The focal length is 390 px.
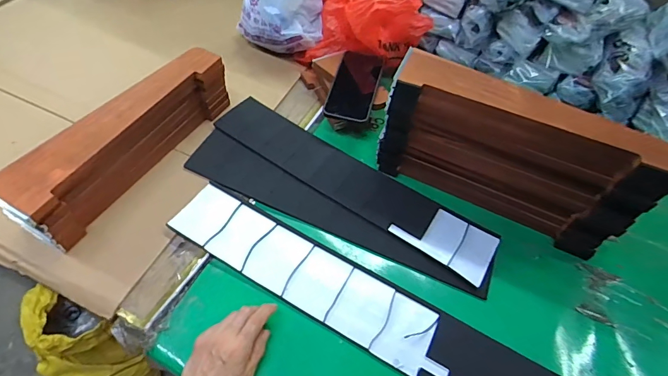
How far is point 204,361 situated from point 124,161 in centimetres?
30.2

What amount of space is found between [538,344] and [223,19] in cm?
84.3

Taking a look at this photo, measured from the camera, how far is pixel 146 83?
22.41 inches

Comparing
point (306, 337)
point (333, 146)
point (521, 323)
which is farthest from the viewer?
point (333, 146)

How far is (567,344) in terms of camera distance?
1.715 feet

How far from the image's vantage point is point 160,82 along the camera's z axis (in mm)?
574

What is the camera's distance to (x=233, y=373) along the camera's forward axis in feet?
1.415

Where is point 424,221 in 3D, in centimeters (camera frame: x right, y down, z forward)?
(13.9, 5.1, 60.3)

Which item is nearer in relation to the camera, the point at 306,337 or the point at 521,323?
the point at 306,337

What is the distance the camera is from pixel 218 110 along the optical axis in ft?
2.250

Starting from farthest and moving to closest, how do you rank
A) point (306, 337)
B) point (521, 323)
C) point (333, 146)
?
point (333, 146) → point (521, 323) → point (306, 337)

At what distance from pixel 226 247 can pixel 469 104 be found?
0.382 meters

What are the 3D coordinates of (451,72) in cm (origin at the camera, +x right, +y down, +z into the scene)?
(15.8, -15.6, 52.4)

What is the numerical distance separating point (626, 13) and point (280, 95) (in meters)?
0.618

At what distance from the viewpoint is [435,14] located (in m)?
0.812

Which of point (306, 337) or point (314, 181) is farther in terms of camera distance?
point (314, 181)

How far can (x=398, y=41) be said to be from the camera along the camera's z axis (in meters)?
0.731

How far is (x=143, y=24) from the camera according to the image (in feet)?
2.670

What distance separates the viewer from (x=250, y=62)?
2.646 feet

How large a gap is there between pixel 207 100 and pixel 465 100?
41.6 centimetres

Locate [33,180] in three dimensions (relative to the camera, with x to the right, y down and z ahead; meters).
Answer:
(-0.356, -0.009, 0.457)

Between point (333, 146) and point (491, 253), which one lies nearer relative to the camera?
point (491, 253)

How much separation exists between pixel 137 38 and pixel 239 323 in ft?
2.099
